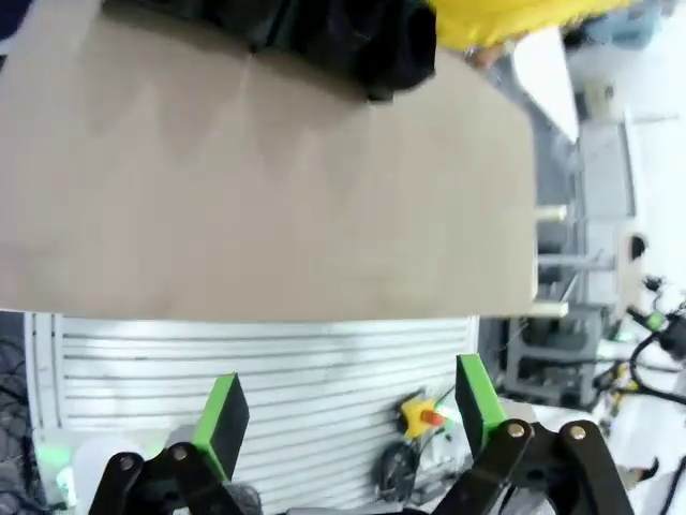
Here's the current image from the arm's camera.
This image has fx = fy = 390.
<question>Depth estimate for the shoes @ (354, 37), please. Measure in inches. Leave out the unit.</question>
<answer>16.4</answer>
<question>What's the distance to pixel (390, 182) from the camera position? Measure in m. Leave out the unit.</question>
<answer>0.643</answer>
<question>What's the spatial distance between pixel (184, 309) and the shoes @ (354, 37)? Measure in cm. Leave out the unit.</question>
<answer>38.2</answer>
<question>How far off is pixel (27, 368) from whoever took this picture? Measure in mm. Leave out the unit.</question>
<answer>401</answer>
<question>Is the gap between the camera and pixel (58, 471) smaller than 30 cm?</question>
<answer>No.</answer>
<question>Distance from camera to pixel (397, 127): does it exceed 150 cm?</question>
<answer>No.</answer>
